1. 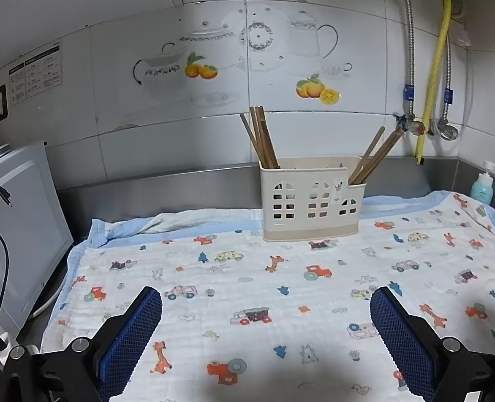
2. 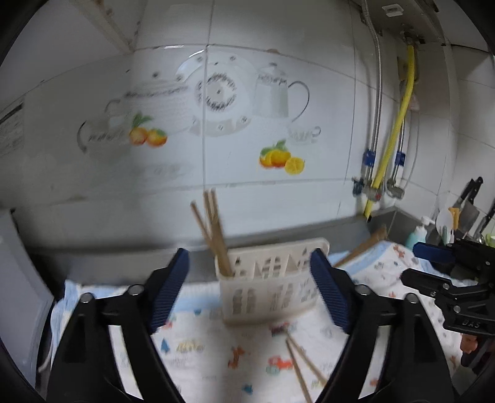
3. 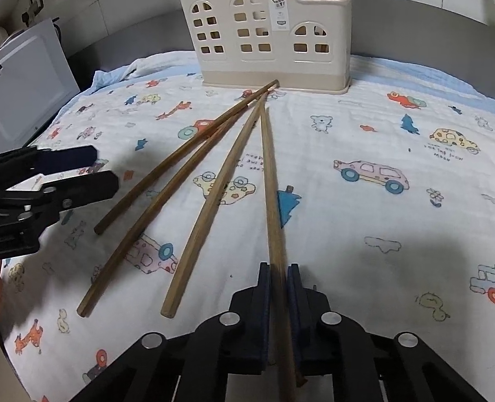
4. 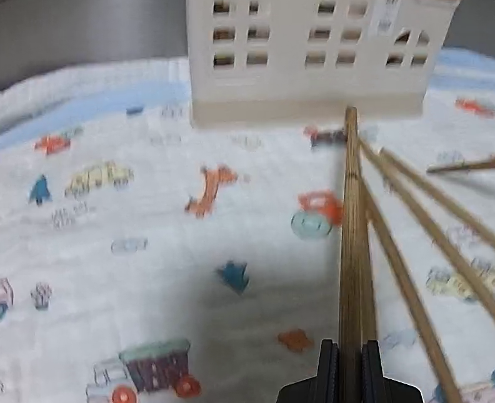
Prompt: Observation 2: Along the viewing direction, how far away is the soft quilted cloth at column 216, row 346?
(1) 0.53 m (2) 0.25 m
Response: 2

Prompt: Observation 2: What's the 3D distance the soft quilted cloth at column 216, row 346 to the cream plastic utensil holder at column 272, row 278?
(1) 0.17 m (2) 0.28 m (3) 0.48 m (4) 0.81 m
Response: 1

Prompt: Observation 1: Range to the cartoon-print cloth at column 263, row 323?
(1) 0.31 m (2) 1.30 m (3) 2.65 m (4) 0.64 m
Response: 1

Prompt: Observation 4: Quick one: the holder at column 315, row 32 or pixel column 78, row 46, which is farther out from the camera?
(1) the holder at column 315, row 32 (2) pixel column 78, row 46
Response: 2

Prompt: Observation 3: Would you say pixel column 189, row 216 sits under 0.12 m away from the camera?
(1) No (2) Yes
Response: 1

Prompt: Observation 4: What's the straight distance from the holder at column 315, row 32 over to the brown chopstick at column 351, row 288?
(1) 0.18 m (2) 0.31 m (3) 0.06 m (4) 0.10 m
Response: 1

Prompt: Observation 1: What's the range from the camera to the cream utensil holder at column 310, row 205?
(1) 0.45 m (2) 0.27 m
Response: 1

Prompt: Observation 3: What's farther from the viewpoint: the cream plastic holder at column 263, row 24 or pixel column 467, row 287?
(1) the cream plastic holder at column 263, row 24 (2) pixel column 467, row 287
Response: 1

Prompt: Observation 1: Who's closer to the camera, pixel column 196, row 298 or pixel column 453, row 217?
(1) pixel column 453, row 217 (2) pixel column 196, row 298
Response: 2

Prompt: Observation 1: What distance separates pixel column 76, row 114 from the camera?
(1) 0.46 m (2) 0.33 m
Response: 1

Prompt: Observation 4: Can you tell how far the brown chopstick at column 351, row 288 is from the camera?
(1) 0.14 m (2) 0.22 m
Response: 1

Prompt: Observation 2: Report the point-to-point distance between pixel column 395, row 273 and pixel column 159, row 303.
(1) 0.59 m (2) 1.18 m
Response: 1

